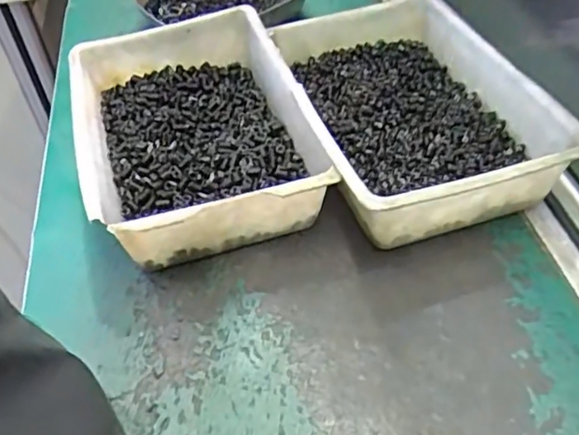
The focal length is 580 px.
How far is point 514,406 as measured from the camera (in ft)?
0.890

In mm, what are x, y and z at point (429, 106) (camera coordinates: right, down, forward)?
(95, -75, 391)

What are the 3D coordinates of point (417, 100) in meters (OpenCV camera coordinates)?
(0.087, -0.080, 0.395)

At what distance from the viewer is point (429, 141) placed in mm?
367

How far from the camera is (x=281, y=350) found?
30.2 centimetres

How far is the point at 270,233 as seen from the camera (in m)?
0.344

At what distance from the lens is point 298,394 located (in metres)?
0.287

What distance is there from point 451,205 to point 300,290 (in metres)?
0.095

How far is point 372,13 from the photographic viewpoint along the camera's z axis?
418 mm

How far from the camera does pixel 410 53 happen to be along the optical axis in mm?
424

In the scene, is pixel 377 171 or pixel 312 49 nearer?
pixel 377 171

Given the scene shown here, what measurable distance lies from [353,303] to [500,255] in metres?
0.088

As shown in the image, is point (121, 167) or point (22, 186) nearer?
point (121, 167)

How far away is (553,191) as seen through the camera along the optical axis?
1.144ft

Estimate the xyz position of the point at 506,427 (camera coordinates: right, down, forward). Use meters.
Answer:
(0.099, 0.096, 0.266)

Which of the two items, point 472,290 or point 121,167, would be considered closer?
point 472,290

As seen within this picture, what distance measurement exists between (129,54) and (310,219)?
201 mm

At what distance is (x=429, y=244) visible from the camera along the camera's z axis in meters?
0.339

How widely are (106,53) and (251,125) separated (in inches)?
5.21

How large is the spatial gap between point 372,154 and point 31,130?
575mm

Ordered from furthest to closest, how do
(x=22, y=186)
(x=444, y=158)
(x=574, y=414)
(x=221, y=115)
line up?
(x=22, y=186) → (x=221, y=115) → (x=444, y=158) → (x=574, y=414)

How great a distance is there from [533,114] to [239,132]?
18.7 cm

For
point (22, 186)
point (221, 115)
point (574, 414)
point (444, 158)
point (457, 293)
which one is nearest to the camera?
point (574, 414)
